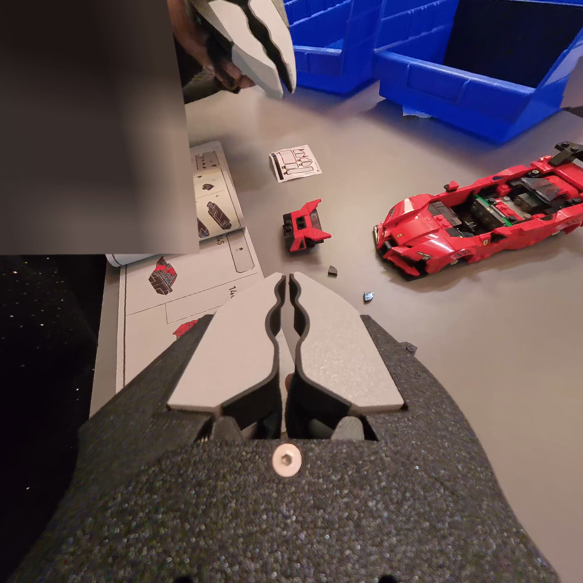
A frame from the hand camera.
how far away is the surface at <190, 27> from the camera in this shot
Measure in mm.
244
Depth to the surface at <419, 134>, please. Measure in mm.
308
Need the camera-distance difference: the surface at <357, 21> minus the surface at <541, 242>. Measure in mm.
96
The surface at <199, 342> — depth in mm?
82
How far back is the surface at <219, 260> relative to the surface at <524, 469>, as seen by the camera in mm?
97
